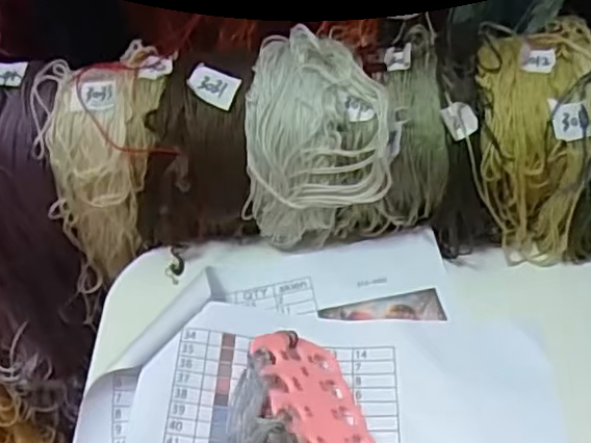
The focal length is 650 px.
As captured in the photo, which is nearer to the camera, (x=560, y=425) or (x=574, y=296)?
(x=560, y=425)

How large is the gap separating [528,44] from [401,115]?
0.083 m

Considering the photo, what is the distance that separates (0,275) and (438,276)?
0.273 m

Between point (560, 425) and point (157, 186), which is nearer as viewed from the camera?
point (560, 425)

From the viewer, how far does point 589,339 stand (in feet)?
1.124

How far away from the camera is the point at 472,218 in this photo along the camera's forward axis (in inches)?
13.81

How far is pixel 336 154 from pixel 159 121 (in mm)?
95

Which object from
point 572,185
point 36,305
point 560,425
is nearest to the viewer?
point 560,425

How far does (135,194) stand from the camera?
0.363 meters

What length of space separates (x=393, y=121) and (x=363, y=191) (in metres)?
0.040

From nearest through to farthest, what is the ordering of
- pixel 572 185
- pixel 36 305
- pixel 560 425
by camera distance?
pixel 560 425, pixel 572 185, pixel 36 305

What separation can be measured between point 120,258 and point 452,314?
0.205 m

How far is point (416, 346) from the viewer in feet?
1.138

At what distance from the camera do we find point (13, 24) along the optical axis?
19.87 inches

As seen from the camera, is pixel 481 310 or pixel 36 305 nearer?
pixel 481 310

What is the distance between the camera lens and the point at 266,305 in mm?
370

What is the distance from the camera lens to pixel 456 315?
35.8cm

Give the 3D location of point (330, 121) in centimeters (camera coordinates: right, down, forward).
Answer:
(1.8, -5.2, 34.0)

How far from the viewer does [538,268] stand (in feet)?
1.227

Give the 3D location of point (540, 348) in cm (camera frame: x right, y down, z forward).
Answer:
(12.8, 6.7, 33.9)

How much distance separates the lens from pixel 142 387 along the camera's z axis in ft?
1.047

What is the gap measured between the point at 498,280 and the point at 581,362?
0.062 m

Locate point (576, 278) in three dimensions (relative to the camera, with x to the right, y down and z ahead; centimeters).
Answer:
(16.0, 3.2, 36.8)
